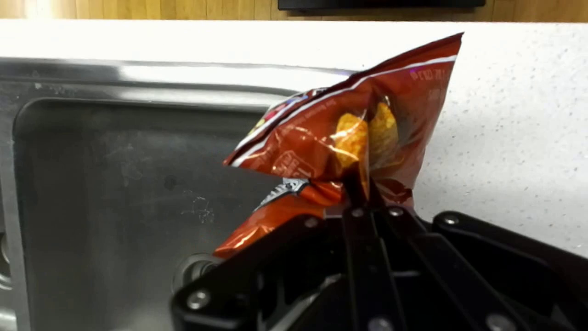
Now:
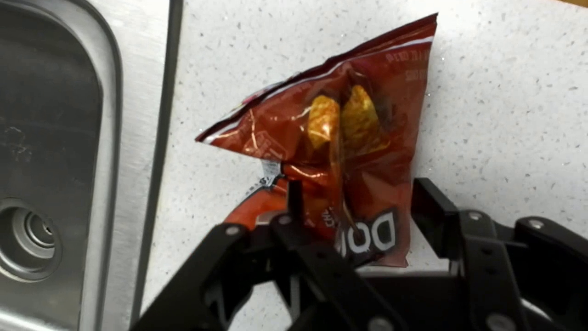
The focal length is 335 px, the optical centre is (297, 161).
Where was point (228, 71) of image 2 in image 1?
hidden
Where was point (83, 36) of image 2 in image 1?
hidden
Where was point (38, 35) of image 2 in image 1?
[217, 125]
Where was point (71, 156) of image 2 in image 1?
[245, 211]
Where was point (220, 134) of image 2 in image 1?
moved
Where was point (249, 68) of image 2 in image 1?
hidden
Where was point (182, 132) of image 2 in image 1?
hidden
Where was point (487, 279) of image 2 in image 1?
on the gripper
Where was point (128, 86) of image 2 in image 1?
hidden
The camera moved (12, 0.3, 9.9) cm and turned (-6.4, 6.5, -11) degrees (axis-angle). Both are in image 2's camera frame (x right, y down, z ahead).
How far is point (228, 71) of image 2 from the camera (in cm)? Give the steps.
Same point in image 1: hidden, so can't triangulate
Estimated depth ~ 21.0 cm
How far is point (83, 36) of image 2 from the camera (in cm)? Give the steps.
Same point in image 1: hidden, so can't triangulate
Estimated depth ~ 21.6 cm
